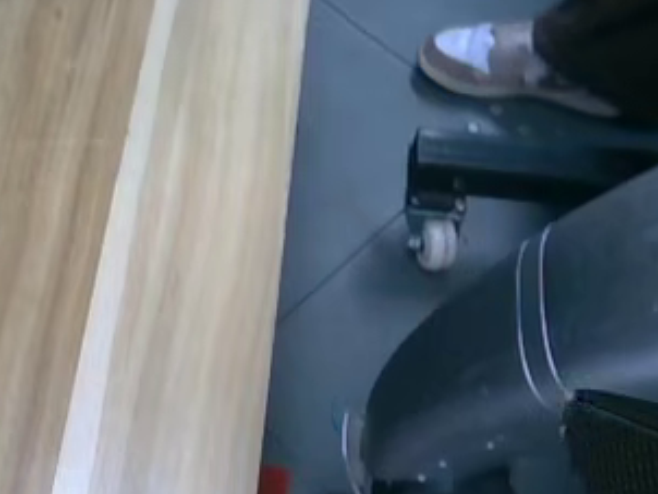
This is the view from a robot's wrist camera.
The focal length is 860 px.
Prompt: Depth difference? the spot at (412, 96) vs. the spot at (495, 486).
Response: approx. 69.6 centimetres

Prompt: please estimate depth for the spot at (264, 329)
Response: approx. 24.0 centimetres

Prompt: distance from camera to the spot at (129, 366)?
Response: approx. 23.0 centimetres

